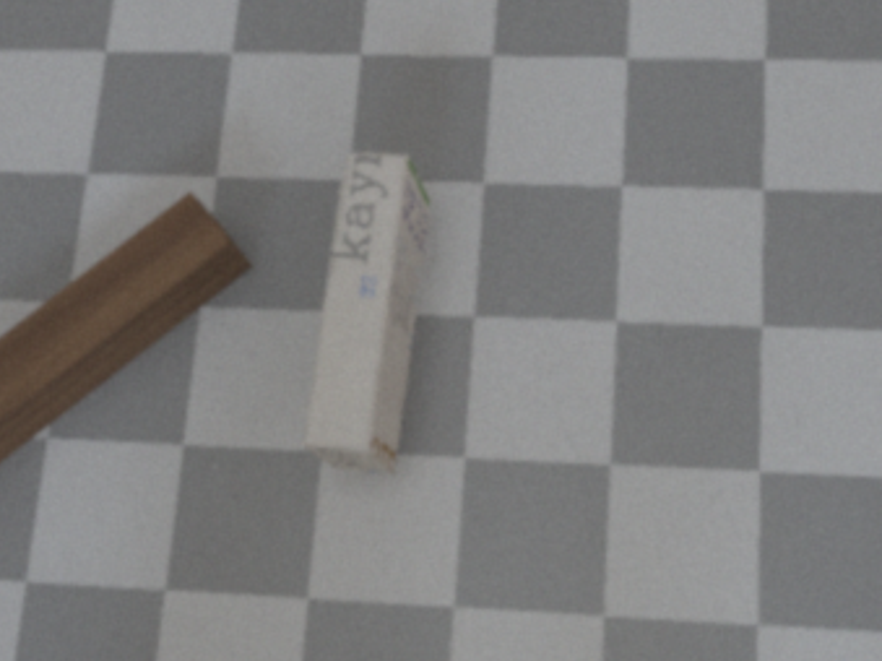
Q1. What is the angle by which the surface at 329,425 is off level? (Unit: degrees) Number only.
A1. 0

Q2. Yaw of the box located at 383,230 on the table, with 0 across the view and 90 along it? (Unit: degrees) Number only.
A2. 83

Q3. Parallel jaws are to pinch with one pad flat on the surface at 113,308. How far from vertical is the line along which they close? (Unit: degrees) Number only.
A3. 1

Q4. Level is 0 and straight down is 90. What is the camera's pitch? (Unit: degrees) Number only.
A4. 74

